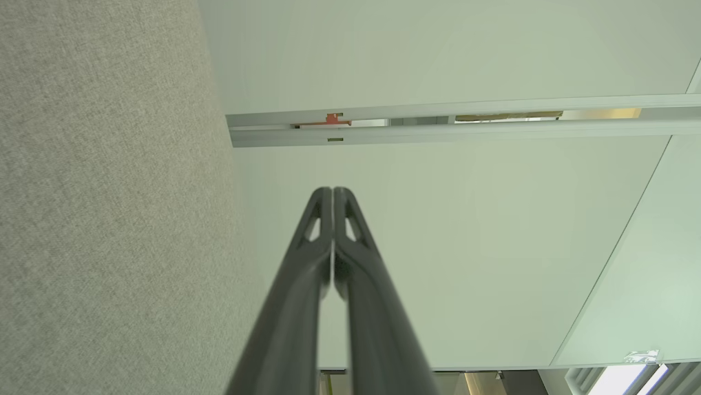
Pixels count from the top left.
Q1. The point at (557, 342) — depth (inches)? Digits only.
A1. 44.9

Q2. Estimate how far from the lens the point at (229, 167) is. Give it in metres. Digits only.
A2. 0.396

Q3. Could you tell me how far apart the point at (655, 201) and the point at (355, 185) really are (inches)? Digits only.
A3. 29.4

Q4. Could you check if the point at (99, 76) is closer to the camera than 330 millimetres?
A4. Yes

